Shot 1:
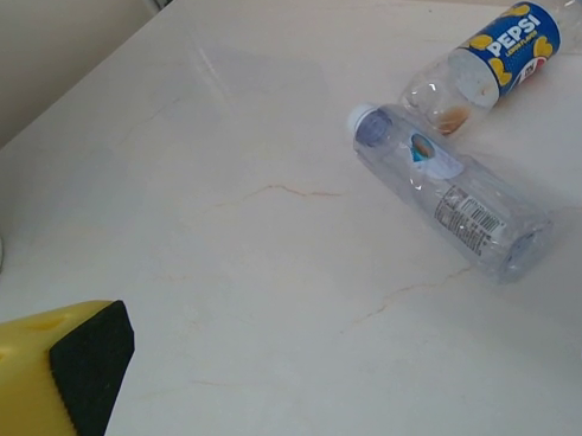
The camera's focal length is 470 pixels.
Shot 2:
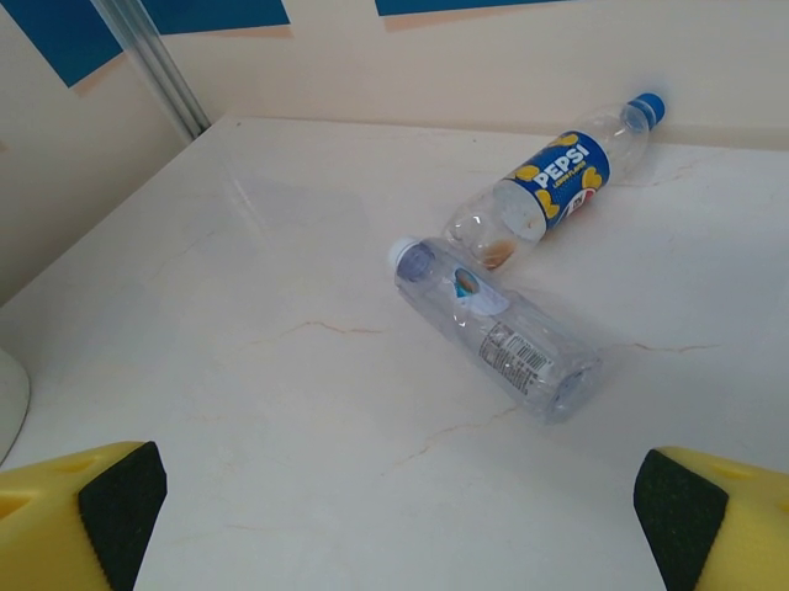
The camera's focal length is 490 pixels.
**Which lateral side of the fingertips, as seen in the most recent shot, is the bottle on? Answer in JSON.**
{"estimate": "right"}

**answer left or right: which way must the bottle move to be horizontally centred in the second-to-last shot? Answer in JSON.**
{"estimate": "left"}

